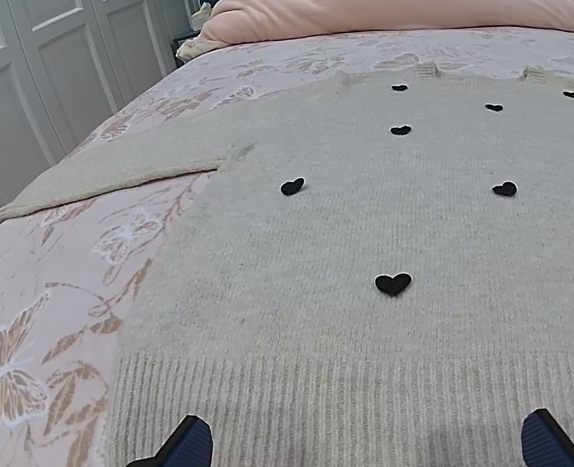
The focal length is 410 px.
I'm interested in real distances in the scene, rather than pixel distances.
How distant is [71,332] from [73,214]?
0.20 m

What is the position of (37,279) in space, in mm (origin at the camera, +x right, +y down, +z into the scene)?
(-236, 32, 328)

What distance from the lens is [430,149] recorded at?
12.96 inches

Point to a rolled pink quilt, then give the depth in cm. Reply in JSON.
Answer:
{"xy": [465, 2], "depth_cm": 79.0}

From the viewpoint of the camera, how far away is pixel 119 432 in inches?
7.00

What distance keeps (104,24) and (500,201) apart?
1625 mm

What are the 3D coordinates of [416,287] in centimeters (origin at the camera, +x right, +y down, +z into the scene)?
(6.9, 2.9, 21.0)

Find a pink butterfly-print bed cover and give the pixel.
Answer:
(15, 360)

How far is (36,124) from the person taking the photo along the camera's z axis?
110.5 cm

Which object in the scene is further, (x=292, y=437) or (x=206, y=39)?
(x=206, y=39)

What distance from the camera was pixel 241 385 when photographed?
7.52 inches

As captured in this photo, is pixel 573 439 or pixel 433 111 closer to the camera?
pixel 573 439

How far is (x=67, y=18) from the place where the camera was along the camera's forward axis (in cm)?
115.6

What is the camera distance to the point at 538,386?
148 millimetres

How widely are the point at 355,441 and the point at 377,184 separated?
19.4cm

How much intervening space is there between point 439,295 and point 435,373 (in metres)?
0.05

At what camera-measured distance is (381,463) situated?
14.7 cm

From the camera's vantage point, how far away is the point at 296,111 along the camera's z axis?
461 millimetres

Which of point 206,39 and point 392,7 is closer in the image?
point 392,7
